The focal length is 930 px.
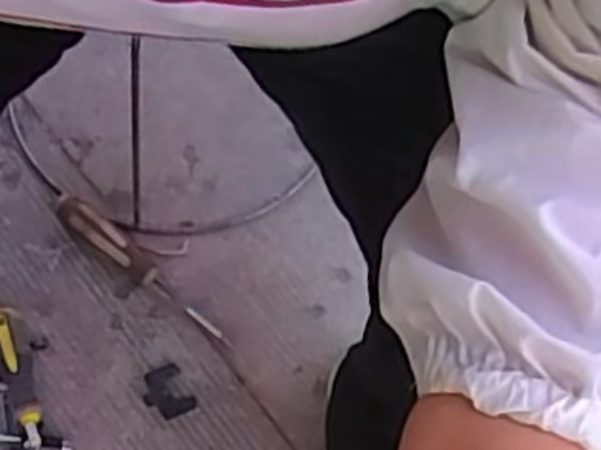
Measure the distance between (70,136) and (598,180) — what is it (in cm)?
71.8

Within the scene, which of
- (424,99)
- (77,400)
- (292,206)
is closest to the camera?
(424,99)

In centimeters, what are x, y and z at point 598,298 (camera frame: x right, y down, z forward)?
(8.6, 2.2, 28.7)

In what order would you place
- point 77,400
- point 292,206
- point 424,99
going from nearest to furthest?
point 424,99 < point 77,400 < point 292,206

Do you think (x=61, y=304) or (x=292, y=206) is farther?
(x=292, y=206)

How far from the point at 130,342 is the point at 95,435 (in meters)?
0.095

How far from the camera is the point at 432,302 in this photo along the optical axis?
31.2 cm

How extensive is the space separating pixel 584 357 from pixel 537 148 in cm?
7.6

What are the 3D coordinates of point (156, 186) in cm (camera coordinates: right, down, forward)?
(-14.5, -3.8, 93.0)

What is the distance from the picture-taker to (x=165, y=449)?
2.661ft

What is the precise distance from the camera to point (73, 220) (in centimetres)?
87.2

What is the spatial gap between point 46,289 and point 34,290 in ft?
0.038

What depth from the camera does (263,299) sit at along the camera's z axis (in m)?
0.894

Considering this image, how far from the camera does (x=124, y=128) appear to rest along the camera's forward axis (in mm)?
952

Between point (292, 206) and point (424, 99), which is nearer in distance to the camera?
point (424, 99)

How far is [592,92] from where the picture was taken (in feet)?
1.062

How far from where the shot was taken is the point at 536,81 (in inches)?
12.96

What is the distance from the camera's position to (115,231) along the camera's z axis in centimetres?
87.4

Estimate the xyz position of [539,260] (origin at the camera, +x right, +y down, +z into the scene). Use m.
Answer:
(0.075, 0.012, 0.311)

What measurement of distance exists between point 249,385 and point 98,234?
0.202m

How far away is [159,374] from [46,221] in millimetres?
190

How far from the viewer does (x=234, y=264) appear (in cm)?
90.5
